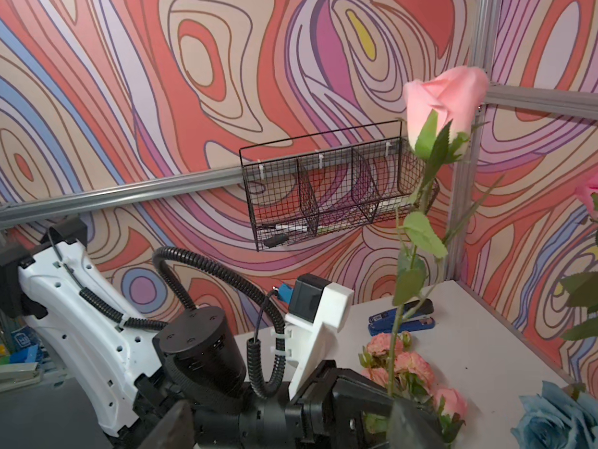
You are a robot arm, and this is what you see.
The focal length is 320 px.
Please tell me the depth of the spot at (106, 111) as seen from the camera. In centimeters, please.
58.5
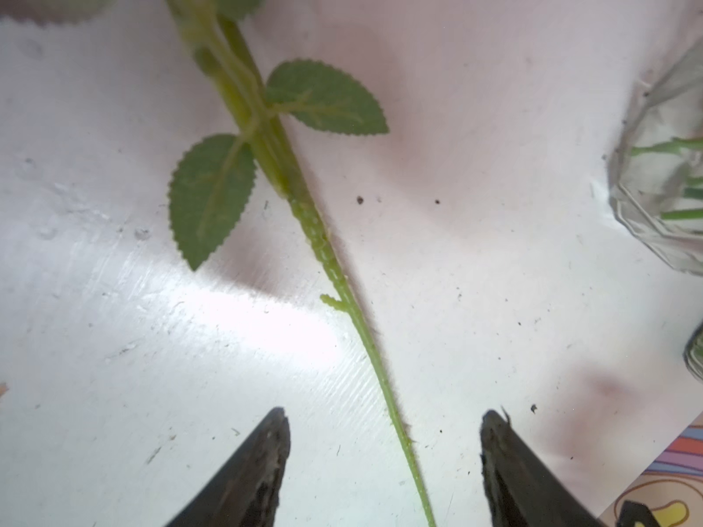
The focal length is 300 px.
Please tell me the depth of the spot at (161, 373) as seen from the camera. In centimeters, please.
12.0
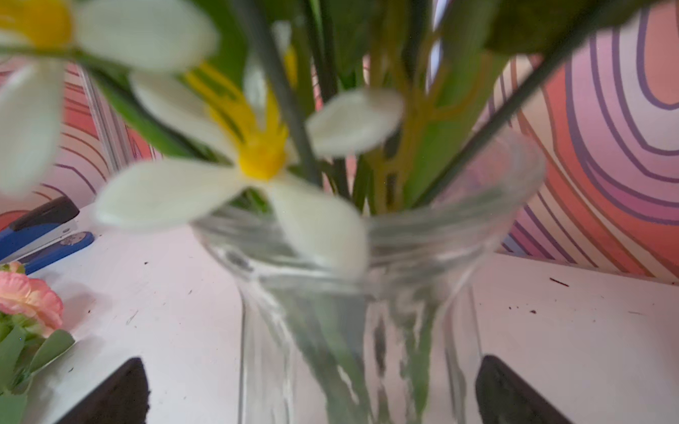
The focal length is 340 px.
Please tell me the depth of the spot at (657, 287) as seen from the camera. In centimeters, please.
31.1
